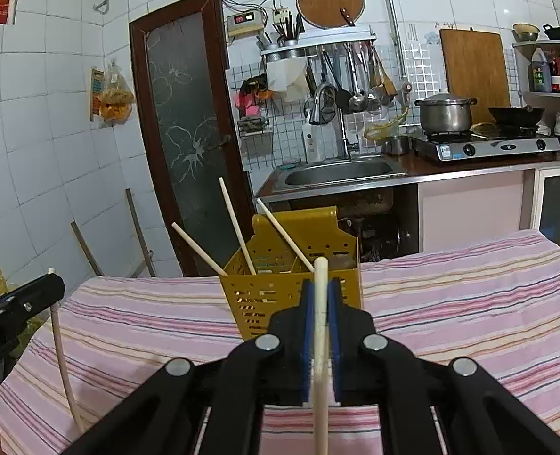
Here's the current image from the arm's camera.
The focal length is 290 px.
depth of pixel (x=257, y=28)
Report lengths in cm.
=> About 128.0 cm from the camera.
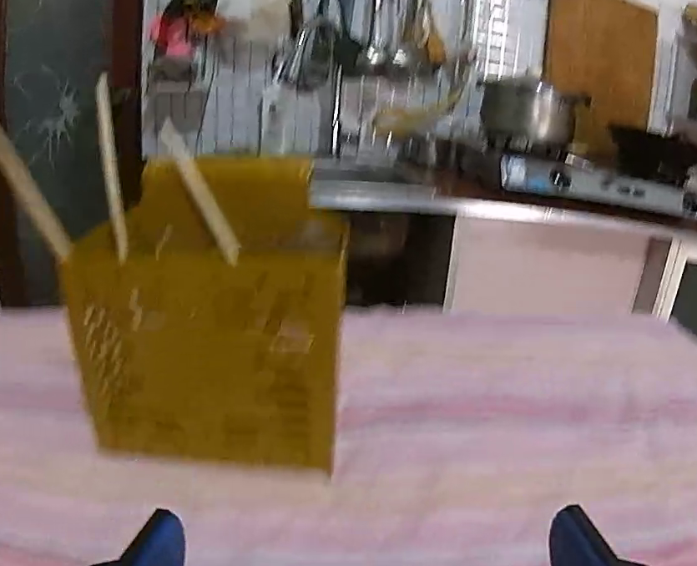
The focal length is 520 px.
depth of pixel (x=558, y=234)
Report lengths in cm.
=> About 112.8 cm from the camera.
